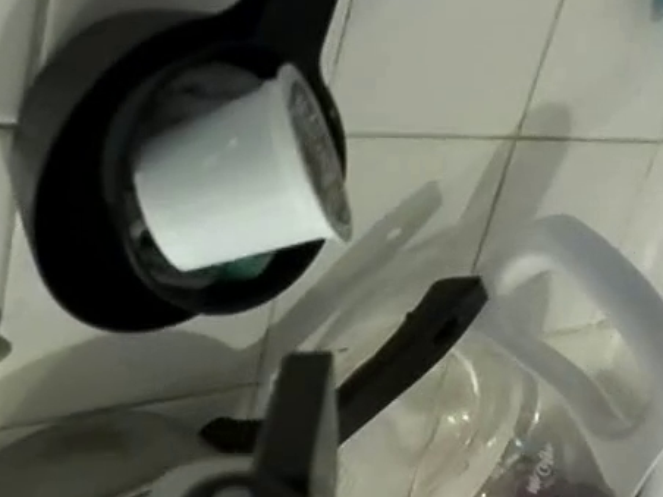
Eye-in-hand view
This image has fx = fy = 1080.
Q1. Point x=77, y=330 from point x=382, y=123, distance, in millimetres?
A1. 138 millimetres

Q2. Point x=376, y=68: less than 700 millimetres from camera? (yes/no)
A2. yes

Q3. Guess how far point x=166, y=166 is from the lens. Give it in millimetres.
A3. 278 millimetres

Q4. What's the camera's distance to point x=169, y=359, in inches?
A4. 16.4 inches

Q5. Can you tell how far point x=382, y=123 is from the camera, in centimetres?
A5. 42.1 centimetres

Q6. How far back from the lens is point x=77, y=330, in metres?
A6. 0.384 metres

